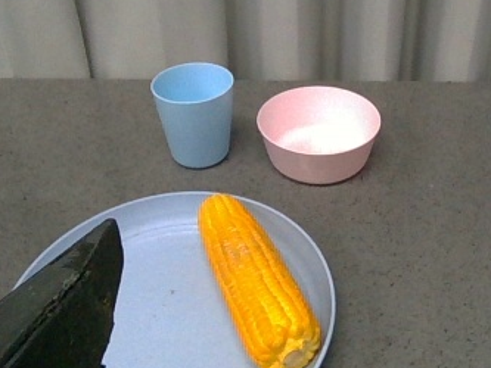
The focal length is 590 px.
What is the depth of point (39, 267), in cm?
42.7
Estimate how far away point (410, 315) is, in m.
0.42
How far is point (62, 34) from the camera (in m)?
0.71
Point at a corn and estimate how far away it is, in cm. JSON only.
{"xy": [257, 283], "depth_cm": 38.5}
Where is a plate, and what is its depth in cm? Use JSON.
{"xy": [158, 346], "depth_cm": 39.7}
